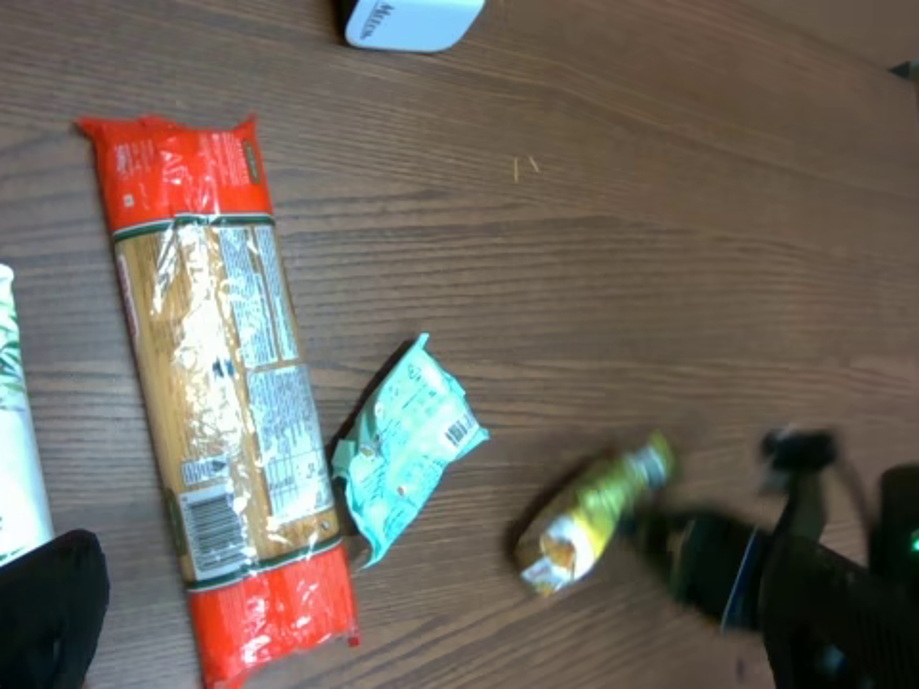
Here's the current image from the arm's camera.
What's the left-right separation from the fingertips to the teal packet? Left: 0.5 cm
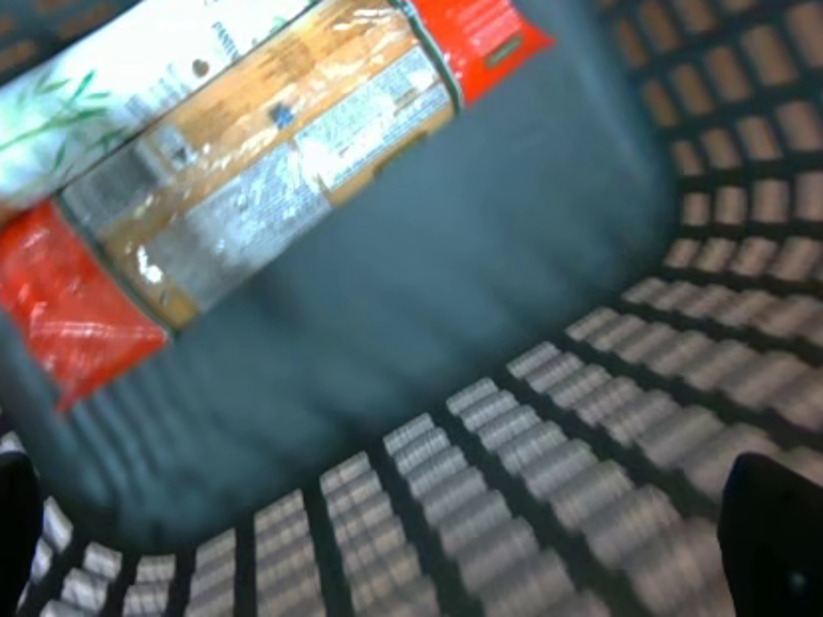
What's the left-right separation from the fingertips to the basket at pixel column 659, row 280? Right: 15.0 cm
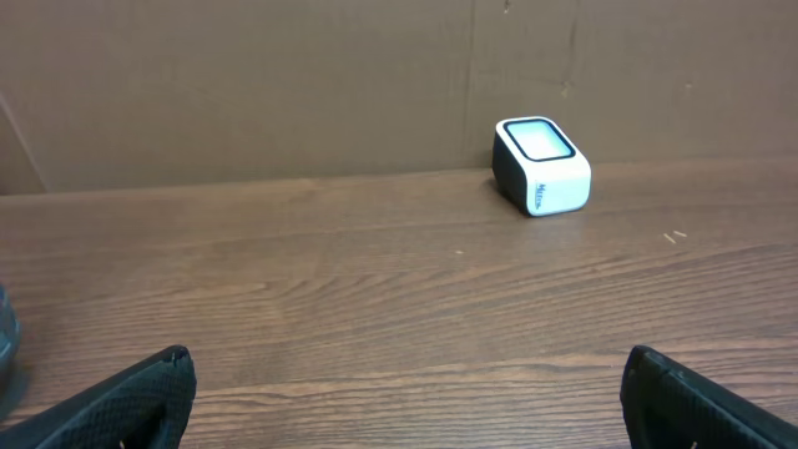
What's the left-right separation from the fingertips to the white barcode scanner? Right: 16.8 cm
